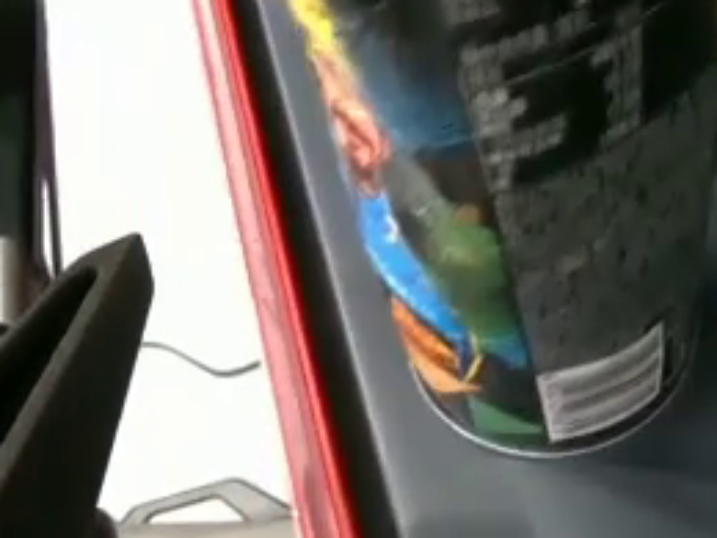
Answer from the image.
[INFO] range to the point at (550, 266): 128 mm
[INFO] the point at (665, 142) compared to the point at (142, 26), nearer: the point at (665, 142)
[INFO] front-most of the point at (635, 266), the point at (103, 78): the point at (635, 266)
